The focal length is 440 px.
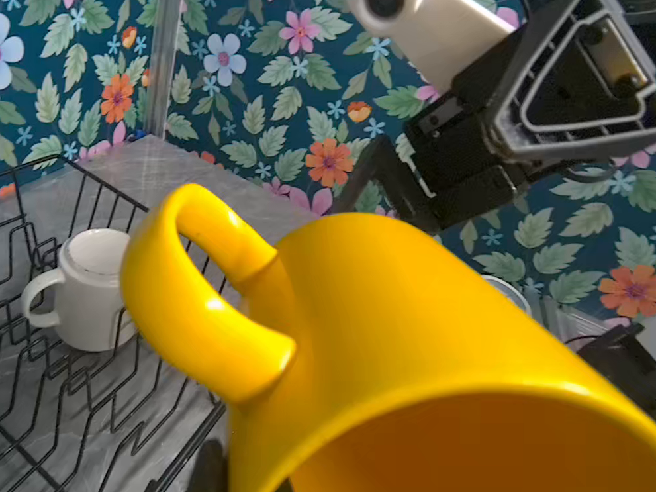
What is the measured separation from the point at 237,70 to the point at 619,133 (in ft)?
2.334

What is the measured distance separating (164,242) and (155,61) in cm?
84.0

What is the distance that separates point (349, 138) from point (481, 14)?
0.555m

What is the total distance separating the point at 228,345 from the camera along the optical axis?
3.03 inches

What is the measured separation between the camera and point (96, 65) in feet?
2.143

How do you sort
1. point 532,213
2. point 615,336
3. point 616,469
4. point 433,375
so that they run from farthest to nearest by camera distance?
1. point 532,213
2. point 615,336
3. point 616,469
4. point 433,375

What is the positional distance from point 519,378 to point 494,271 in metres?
0.791

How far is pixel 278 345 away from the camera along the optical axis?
0.271ft

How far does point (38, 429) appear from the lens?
35.4 cm

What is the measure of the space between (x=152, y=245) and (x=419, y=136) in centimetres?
24.1

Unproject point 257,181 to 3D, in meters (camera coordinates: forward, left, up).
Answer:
(0.877, 0.149, 0.123)

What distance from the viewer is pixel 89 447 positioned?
0.362 meters

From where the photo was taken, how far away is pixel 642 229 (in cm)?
73.4

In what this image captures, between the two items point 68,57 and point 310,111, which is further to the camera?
point 310,111

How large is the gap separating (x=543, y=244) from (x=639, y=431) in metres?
0.759

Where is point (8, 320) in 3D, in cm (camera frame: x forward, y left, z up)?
(39.7, 32.0, -7.1)

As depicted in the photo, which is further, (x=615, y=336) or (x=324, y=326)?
(x=615, y=336)

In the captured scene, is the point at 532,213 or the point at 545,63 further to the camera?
the point at 532,213

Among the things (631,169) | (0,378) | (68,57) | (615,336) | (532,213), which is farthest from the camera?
(532,213)

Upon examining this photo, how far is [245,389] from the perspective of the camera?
81 millimetres

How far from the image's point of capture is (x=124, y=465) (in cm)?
36.4

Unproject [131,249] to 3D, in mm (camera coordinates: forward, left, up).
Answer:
(78, 37, -1)

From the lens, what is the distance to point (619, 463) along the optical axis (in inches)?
3.86
